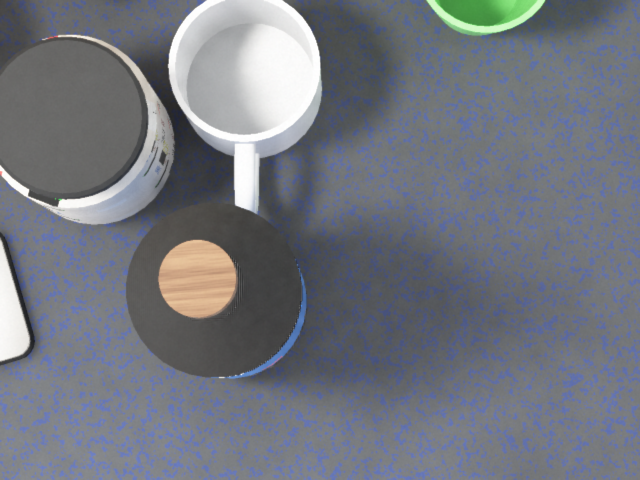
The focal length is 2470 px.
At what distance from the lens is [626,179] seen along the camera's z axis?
4.123ft

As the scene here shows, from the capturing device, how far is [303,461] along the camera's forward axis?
1250mm

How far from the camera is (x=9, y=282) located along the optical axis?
4.097 feet

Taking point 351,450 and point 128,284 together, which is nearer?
point 128,284

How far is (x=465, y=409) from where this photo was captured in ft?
4.104

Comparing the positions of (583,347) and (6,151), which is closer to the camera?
(6,151)

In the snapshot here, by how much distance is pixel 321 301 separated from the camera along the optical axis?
4.117ft

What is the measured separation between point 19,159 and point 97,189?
0.124 feet

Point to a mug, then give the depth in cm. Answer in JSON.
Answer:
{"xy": [246, 82], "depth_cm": 125.8}

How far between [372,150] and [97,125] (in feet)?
0.629

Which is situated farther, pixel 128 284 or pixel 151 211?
pixel 151 211

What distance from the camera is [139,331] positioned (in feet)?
3.496

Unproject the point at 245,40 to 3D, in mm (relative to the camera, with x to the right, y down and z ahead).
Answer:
(-38, -102, 1259)

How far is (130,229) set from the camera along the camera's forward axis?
4.127 ft

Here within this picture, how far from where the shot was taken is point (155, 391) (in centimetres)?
125.3

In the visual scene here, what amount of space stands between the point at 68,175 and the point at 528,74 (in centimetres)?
27.0

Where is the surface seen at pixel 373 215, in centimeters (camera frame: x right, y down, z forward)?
(2.7, -1.2, 125.7)

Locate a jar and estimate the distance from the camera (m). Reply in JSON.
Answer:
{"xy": [82, 130], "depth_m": 1.116}

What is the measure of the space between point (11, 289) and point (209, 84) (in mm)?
145
